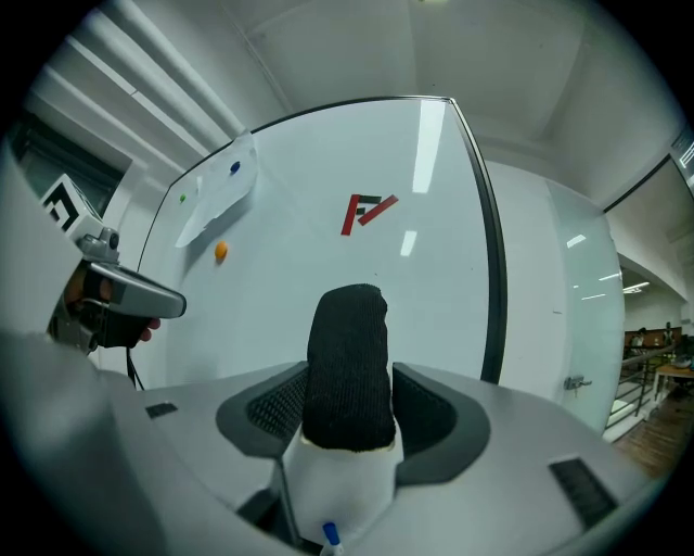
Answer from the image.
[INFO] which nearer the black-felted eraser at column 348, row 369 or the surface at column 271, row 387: The surface at column 271, row 387
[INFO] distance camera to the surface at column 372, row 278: 16.1 centimeters
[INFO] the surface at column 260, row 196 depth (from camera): 23.9 centimeters
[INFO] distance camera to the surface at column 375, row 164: 19.6 centimeters
